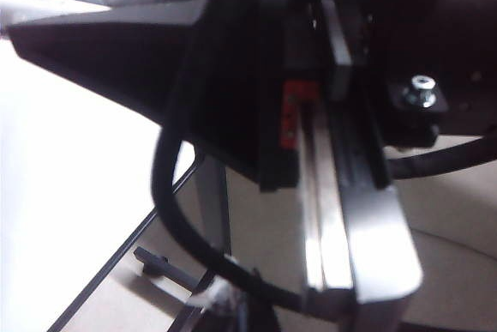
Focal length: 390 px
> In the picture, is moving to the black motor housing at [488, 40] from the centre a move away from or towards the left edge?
away from
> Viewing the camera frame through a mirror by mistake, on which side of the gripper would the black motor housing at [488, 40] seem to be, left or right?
left
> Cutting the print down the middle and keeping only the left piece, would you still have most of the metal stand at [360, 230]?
no
